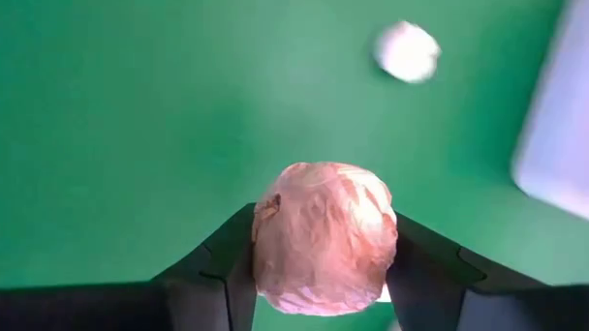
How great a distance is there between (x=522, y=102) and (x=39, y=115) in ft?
1.173

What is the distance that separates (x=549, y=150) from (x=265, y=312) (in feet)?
0.843

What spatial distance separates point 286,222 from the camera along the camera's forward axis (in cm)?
8.3

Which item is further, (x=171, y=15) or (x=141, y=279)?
(x=141, y=279)

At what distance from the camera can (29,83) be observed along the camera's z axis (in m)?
0.193

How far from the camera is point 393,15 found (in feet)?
0.742

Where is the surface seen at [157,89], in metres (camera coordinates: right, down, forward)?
(-0.091, -0.051, 0.207)

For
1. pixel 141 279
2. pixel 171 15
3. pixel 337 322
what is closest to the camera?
pixel 171 15

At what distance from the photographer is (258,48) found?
0.701 feet

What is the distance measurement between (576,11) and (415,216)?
0.675ft

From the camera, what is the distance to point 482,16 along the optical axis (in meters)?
0.238

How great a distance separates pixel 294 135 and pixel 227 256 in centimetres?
16.7

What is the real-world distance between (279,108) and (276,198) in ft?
0.473

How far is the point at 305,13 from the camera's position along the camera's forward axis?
21.5 centimetres

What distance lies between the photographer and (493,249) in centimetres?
28.0

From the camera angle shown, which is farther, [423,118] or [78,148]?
[423,118]

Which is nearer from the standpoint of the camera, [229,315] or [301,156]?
[229,315]

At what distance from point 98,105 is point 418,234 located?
20.8 cm

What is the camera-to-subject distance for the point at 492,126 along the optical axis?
0.257m

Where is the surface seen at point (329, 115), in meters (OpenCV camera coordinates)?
(0.026, -0.037, 0.231)

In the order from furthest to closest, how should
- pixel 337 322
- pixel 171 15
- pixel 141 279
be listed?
pixel 337 322 → pixel 141 279 → pixel 171 15

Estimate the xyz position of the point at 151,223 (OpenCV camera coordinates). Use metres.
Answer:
(-0.102, 0.041, 0.222)

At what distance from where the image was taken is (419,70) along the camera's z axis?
21.3cm
